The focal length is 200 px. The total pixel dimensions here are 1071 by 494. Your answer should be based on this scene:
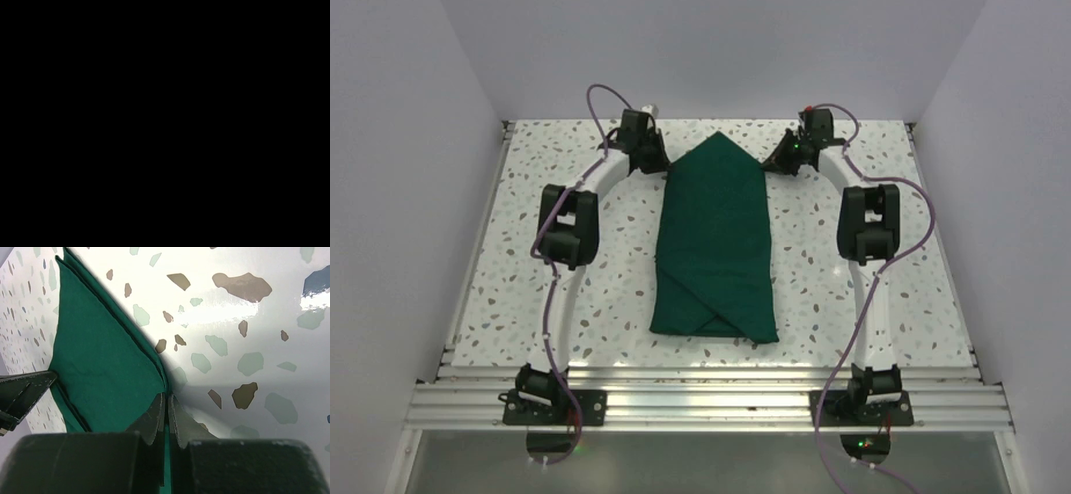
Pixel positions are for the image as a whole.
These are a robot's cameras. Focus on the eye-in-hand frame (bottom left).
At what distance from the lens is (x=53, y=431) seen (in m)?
0.457

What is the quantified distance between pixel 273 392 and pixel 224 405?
0.032 meters

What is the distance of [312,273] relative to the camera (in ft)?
0.269

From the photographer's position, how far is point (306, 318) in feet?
0.288

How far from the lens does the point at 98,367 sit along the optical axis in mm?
217

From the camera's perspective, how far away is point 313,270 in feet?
0.267

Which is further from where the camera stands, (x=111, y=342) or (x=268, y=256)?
(x=111, y=342)

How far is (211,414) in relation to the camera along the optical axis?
13.9cm

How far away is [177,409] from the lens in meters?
0.109

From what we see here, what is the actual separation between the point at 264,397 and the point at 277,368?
18 mm

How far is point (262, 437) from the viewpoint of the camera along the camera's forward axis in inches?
1.32

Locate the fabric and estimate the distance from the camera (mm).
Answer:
(103, 365), 208 mm

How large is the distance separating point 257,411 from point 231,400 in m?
0.016

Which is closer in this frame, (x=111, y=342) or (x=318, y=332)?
(x=318, y=332)

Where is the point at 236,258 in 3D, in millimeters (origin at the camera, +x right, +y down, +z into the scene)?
(33, -57, 99)

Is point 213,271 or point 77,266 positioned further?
point 77,266

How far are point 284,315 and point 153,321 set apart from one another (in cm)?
8.6

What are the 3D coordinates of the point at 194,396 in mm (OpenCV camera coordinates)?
(18, 16, 145)
